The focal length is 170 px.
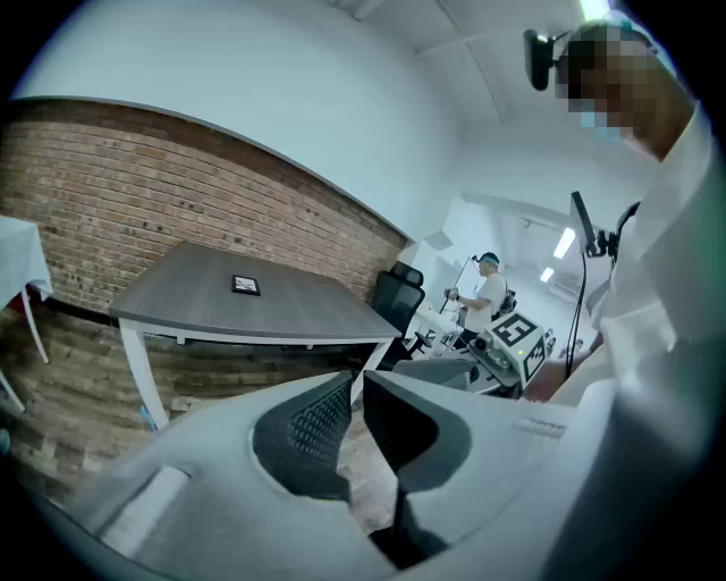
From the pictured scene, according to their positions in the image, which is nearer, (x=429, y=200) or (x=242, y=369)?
(x=242, y=369)

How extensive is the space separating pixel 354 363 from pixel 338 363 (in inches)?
6.84

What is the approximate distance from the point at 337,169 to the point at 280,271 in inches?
31.52

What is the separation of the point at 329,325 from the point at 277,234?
818mm

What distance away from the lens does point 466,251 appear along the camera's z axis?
8.572ft

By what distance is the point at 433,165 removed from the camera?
1484 mm

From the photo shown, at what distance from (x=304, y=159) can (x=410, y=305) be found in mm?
1546

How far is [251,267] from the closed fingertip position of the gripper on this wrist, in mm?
1055

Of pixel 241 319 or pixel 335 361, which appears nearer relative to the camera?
pixel 241 319

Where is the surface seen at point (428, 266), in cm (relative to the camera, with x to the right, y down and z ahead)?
(83.8, -26.8, 203.5)

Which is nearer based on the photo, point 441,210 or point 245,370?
point 245,370

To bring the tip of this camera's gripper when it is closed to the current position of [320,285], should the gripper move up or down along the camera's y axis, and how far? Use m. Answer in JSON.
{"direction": "up", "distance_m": 0.069}

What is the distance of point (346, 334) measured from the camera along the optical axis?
0.722 metres

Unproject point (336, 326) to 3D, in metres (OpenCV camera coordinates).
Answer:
(-0.108, 0.172, 0.744)

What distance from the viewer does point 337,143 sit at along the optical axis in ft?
3.120

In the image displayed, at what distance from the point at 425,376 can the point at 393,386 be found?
0.126 meters

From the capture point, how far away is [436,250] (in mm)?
2017

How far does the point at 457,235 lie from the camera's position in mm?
1839

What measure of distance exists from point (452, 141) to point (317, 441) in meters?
2.536

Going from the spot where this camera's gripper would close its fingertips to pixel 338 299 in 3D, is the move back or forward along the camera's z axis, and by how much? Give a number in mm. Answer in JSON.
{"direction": "forward", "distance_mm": 999}

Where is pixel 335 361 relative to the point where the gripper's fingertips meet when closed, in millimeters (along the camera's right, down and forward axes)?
(-272, 713, 1570)

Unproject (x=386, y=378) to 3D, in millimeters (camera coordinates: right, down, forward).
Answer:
(16, 56, 97)

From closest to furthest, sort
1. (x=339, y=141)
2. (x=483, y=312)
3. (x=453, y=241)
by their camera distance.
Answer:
(x=339, y=141) → (x=483, y=312) → (x=453, y=241)

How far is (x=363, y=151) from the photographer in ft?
3.503

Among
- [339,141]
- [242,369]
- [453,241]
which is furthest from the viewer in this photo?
[453,241]

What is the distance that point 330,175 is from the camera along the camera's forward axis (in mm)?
1030

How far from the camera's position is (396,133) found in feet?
3.714
